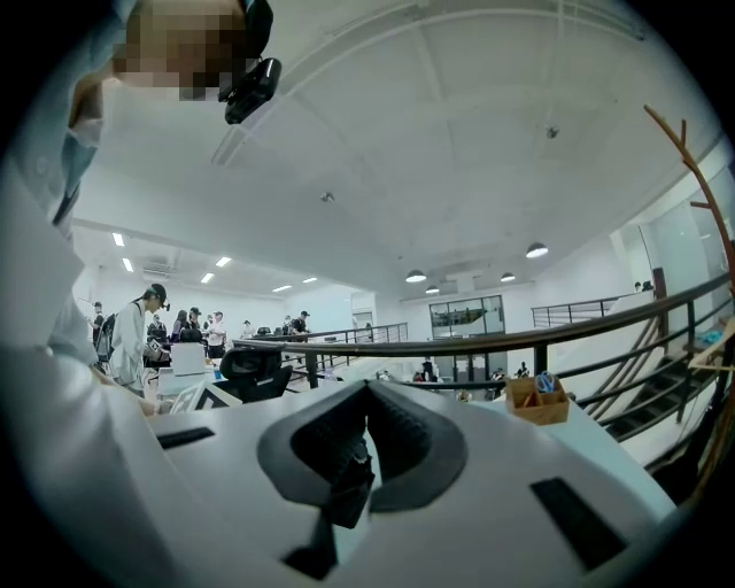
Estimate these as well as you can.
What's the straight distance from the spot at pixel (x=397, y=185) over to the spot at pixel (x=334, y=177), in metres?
Around 1.074 metres.
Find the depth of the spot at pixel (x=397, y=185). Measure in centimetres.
270.1 centimetres.
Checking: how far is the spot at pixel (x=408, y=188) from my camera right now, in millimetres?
The camera is 2773 millimetres from the spot at pixel (x=408, y=188).
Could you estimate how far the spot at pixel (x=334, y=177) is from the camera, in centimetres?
Looks like 243.7 centimetres.
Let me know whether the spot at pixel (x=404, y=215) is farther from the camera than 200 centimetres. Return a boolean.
True
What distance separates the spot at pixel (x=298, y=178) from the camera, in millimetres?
Somewhere near 2322 millimetres.
